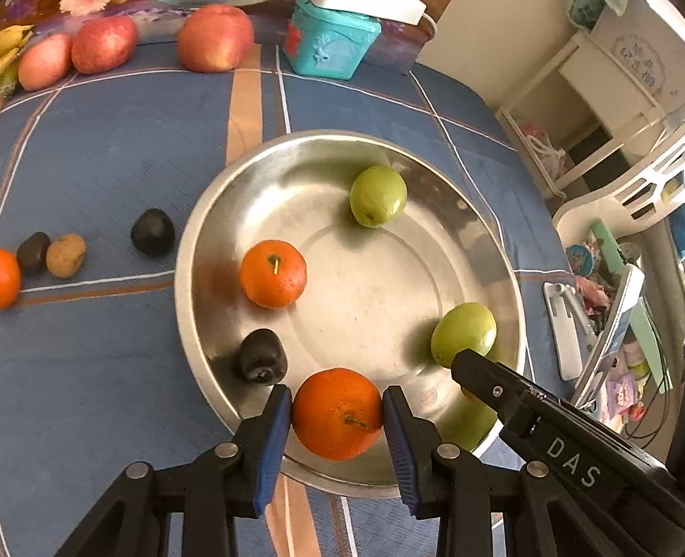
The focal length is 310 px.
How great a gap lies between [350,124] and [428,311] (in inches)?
6.95

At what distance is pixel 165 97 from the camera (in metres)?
0.193

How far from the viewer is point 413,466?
0.067 metres

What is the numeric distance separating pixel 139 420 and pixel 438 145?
14.11 inches

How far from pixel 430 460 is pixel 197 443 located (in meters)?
0.118

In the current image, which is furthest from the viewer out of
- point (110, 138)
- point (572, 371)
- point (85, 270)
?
point (572, 371)

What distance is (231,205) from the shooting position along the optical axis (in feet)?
0.527

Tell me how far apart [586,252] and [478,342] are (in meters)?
0.339

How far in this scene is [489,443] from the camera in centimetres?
15.1

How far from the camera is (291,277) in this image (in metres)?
0.152

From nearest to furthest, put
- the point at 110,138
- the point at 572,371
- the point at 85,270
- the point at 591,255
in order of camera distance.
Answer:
1. the point at 85,270
2. the point at 110,138
3. the point at 572,371
4. the point at 591,255

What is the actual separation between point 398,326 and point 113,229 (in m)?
0.196

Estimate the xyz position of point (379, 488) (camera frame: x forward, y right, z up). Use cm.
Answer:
(12.0, 1.9, -9.9)

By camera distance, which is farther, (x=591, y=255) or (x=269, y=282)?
(x=591, y=255)

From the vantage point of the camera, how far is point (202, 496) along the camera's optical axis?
51 mm

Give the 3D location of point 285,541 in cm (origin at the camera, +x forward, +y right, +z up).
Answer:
(11.7, -3.0, -14.1)

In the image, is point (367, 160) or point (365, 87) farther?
point (365, 87)

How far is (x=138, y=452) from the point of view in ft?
0.360

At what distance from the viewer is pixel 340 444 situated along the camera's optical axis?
10.3cm

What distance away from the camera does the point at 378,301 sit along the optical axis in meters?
0.200

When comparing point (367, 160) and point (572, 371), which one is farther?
point (572, 371)

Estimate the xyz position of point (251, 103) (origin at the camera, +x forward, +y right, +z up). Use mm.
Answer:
(218, -74, 149)

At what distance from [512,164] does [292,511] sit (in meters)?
0.483
